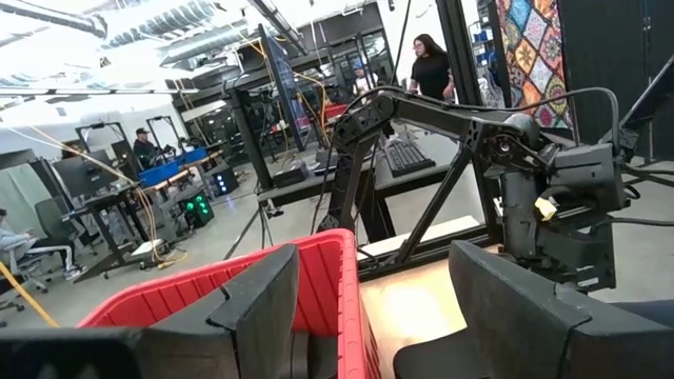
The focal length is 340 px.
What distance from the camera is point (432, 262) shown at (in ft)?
2.459

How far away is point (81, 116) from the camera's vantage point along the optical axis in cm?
467.0

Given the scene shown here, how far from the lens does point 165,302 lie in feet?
1.915

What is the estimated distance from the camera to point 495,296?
7.9cm

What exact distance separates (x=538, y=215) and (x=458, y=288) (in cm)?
40.3

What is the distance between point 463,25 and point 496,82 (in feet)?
14.030

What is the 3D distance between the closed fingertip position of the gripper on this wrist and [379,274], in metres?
0.670

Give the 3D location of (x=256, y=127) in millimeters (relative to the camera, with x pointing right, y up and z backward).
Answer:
(-311, 243, -1276)

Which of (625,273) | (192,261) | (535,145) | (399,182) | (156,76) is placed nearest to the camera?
(535,145)

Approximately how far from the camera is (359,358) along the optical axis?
28.0cm

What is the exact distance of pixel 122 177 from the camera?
377.8 cm

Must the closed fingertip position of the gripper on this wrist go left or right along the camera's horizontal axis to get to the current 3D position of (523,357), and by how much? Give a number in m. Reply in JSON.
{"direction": "right", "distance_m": 0.028}

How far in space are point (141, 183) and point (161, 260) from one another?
1090 millimetres

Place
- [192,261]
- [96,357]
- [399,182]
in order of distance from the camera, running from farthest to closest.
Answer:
1. [192,261]
2. [399,182]
3. [96,357]

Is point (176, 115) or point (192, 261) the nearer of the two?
point (192, 261)

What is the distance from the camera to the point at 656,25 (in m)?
2.218

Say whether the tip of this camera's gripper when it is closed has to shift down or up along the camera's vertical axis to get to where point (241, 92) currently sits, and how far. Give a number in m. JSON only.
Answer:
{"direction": "up", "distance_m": 0.382}

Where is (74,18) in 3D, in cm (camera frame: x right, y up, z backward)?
(-270.2, 177.7, -343.6)

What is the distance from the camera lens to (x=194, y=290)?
22.91 inches

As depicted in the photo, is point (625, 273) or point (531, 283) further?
point (625, 273)

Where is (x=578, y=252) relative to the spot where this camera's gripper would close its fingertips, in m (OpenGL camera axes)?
(0.265, -0.049, -0.279)

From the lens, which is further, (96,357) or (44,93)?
(44,93)

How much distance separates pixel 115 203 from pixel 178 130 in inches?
72.43

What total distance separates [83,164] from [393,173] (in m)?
3.783

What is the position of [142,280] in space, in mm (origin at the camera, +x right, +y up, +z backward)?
(-1999, -890, -3434)

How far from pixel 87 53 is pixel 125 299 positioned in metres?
4.920

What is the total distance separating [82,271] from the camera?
13.601 ft
